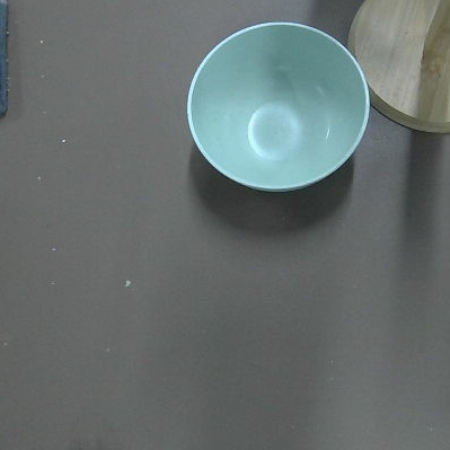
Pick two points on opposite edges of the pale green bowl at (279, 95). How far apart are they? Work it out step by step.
Real size ≈ 13.2 cm
Edges: (187, 106), (368, 106)
Apparent size = 368 - 187 = 181 px
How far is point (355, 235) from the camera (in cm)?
41.0
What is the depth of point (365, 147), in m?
0.427
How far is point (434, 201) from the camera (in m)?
0.412
